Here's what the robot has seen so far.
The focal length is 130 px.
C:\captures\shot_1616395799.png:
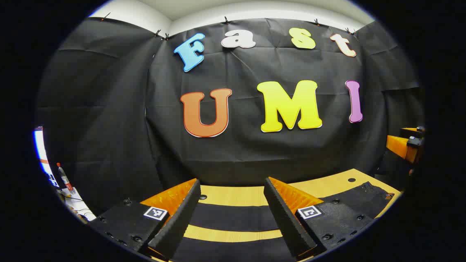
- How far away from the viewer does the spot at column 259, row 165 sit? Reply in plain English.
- The spot at column 259, row 165 appears at a camera distance of 66.8 cm.
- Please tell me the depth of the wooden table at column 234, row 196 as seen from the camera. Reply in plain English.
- Looking through the camera, the wooden table at column 234, row 196 is about 56.7 cm away.
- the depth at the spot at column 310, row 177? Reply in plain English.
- The spot at column 310, row 177 sits 61.2 cm from the camera.
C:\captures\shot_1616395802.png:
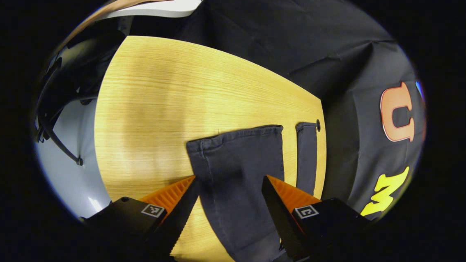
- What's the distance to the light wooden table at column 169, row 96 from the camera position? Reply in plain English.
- The light wooden table at column 169, row 96 is at a depth of 13.9 cm.
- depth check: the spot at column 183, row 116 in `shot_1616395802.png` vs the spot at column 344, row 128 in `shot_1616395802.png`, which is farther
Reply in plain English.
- For the spot at column 183, row 116 in `shot_1616395802.png` versus the spot at column 344, row 128 in `shot_1616395802.png`, the deeper object is the spot at column 344, row 128 in `shot_1616395802.png`.
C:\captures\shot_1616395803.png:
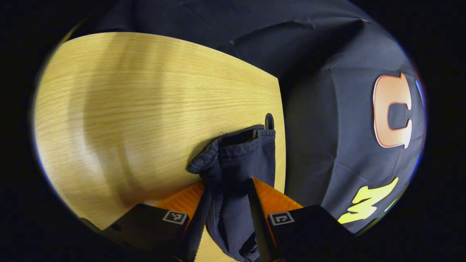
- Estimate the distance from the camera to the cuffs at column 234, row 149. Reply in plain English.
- Seen from the camera, the cuffs at column 234, row 149 lie at a depth of 13.5 cm.
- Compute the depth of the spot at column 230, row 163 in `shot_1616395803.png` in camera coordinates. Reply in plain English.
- The distance from the camera to the spot at column 230, row 163 in `shot_1616395803.png` is 13.7 cm.
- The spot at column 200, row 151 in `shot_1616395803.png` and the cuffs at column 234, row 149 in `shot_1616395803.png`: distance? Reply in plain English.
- The Euclidean distance from the spot at column 200, row 151 in `shot_1616395803.png` to the cuffs at column 234, row 149 in `shot_1616395803.png` measures 3.6 cm.
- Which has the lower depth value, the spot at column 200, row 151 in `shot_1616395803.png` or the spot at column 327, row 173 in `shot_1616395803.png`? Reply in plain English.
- The spot at column 200, row 151 in `shot_1616395803.png` and the spot at column 327, row 173 in `shot_1616395803.png` differ in depth, and the closer of them is the spot at column 200, row 151 in `shot_1616395803.png`.
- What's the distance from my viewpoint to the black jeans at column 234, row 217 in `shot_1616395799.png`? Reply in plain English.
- From where the picture was taken, the black jeans at column 234, row 217 in `shot_1616395799.png` is about 38.5 cm away.
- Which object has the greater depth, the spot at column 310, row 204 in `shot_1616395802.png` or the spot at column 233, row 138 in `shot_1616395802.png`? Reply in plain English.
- When the spot at column 310, row 204 in `shot_1616395802.png` and the spot at column 233, row 138 in `shot_1616395802.png` are compared by camera distance, the farther is the spot at column 233, row 138 in `shot_1616395802.png`.
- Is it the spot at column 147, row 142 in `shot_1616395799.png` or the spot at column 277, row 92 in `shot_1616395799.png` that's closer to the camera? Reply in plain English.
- In the comparison between the spot at column 147, row 142 in `shot_1616395799.png` and the spot at column 277, row 92 in `shot_1616395799.png`, the closer to the camera is the spot at column 277, row 92 in `shot_1616395799.png`.
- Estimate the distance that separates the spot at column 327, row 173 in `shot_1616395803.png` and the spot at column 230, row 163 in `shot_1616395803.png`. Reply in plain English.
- The direct distance between the spot at column 327, row 173 in `shot_1616395803.png` and the spot at column 230, row 163 in `shot_1616395803.png` works out to 39.2 cm.
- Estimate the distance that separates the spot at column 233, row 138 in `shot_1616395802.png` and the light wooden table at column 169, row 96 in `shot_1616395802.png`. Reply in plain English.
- The distance separating the spot at column 233, row 138 in `shot_1616395802.png` and the light wooden table at column 169, row 96 in `shot_1616395802.png` is roughly 10.5 cm.
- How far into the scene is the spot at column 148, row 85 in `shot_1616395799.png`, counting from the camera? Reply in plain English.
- Measured from the camera, the spot at column 148, row 85 in `shot_1616395799.png` is 70.3 cm away.
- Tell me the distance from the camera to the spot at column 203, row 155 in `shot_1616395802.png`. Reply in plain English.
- From where the picture was taken, the spot at column 203, row 155 in `shot_1616395802.png` is about 15.4 cm away.
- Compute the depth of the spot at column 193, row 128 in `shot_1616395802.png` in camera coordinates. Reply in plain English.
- The camera sees the spot at column 193, row 128 in `shot_1616395802.png` at a depth of 15.5 cm.
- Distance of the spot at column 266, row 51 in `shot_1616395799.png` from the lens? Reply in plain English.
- Seen from the camera, the spot at column 266, row 51 in `shot_1616395799.png` lies at a depth of 60.6 cm.
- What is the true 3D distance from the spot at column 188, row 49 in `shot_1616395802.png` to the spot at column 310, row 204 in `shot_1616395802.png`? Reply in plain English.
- The straight-line distance between the spot at column 188, row 49 in `shot_1616395802.png` and the spot at column 310, row 204 in `shot_1616395802.png` is 25.1 cm.
